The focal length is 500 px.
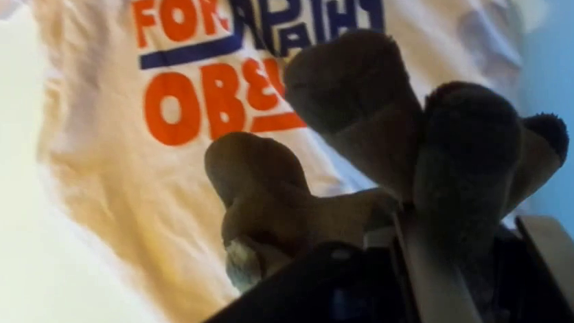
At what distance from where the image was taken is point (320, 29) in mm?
348

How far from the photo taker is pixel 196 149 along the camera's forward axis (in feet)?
1.231

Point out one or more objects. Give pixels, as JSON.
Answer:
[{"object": "moose", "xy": [350, 96]}]

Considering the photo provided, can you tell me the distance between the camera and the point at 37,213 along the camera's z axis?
412 millimetres

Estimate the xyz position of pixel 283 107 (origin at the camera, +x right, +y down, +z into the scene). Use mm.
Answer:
(-2, -38, 360)

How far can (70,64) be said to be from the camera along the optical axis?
1.206 feet

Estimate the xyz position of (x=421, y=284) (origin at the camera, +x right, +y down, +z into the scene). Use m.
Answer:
(0.026, 0.023, 0.094)

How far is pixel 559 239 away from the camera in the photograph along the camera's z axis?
0.103 m

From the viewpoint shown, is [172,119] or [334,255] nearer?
[334,255]

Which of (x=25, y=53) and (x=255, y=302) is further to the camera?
(x=25, y=53)

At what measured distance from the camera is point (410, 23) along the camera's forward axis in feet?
1.108

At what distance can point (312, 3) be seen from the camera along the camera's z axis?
0.346m

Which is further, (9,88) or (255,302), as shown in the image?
(9,88)

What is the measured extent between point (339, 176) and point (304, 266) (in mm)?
257

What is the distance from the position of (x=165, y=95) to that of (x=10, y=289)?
203 mm

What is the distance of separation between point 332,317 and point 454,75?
0.894ft

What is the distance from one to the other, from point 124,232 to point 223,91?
12.8 centimetres

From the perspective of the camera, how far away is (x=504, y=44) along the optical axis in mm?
330
